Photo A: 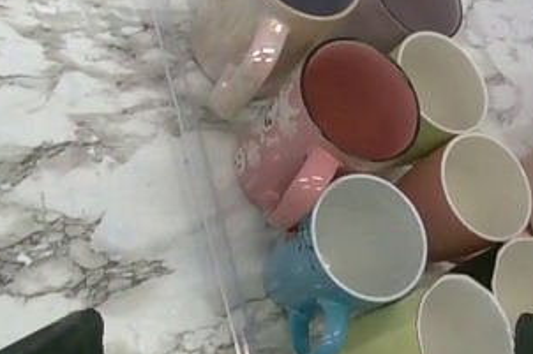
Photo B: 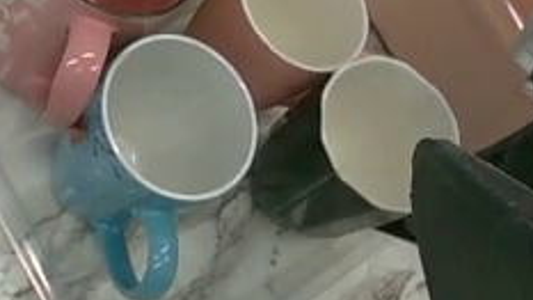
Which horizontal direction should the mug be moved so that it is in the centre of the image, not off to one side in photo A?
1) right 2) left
2)
